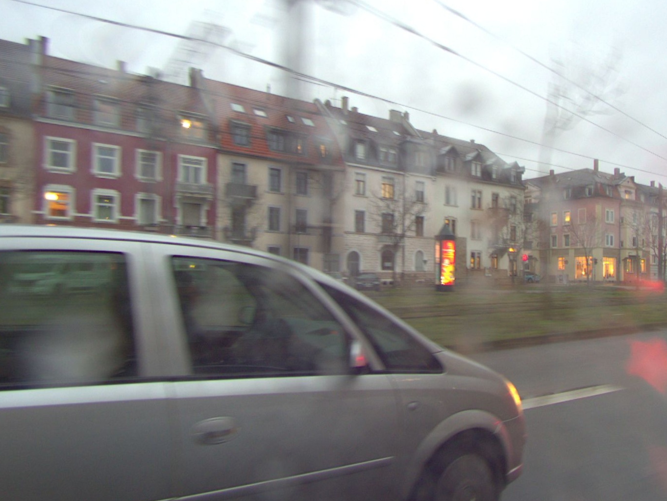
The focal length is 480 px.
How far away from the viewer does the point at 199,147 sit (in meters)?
39.3

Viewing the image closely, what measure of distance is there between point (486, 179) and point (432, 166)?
8960mm

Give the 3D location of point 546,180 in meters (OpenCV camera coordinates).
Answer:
(5.36, -1.69, 11.74)

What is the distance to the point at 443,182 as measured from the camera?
2055 inches

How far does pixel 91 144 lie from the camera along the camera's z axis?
35.7 meters

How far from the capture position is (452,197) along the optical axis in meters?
53.2

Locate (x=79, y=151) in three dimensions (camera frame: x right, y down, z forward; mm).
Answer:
(-17426, -6530, 35374)

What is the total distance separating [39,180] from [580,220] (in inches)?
2635

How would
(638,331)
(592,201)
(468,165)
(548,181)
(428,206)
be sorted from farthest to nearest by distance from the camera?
(592,201) → (468,165) → (428,206) → (548,181) → (638,331)

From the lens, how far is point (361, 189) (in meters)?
47.0

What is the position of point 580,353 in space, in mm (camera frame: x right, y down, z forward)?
(4262, 1702, 7937)

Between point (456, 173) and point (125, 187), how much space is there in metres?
33.4

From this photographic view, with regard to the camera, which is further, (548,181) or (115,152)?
(115,152)

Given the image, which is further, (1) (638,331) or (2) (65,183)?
(2) (65,183)

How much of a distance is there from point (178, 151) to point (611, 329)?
34.5 m

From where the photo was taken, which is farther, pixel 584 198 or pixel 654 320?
pixel 584 198

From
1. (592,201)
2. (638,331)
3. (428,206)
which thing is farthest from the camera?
(592,201)

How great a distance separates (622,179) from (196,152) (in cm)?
6390

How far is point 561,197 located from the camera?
72638 millimetres

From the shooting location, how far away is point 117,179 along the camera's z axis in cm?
3655

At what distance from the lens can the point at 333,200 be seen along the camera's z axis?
799cm

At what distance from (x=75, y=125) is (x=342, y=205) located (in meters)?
33.5

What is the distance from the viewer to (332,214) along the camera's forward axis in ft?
26.1
